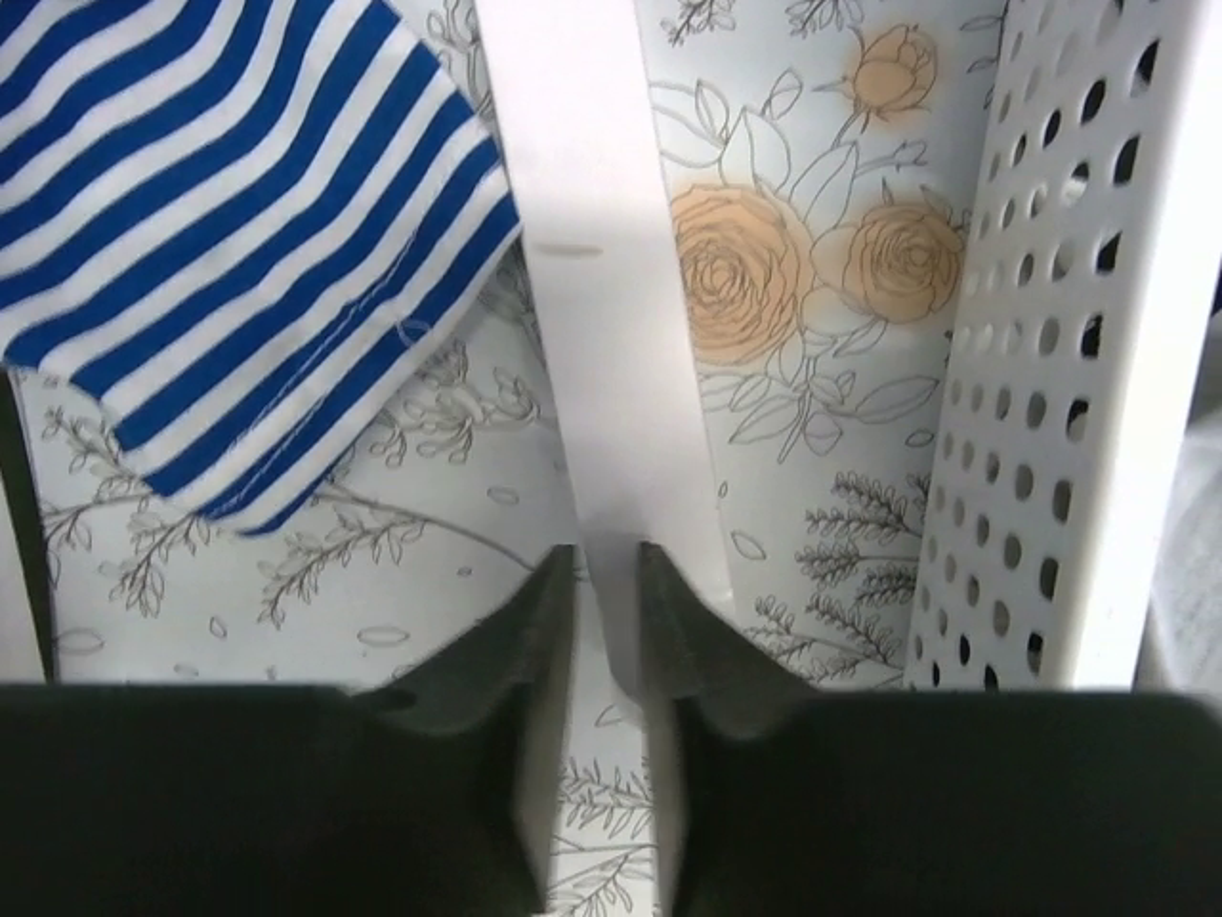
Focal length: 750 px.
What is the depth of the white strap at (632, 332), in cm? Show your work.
True span ≈ 2.9 cm
Edge pixels: (547, 349), (686, 322)
Span in the image = sqrt((686 - 547)^2 + (349 - 322)^2) = 142 px
Depth = focal length * true span / span in the image = 750 * 2.9 / 142 = 15.3 cm
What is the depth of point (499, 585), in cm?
17.1
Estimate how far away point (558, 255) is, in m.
0.147
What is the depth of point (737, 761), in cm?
4.3
